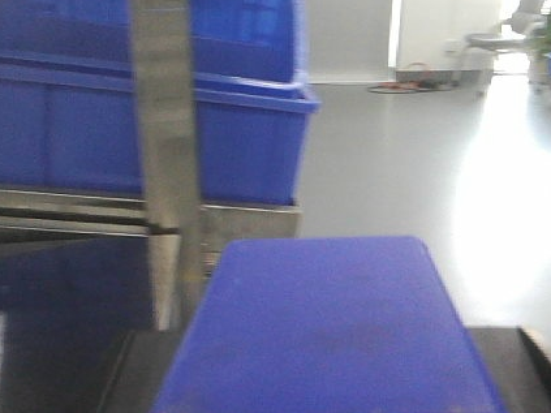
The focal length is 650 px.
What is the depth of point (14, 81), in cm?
78.1
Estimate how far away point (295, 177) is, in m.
0.848
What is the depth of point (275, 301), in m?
0.095
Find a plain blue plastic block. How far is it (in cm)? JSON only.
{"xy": [48, 1], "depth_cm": 108.3}
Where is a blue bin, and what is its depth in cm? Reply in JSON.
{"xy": [330, 400], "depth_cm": 7.2}
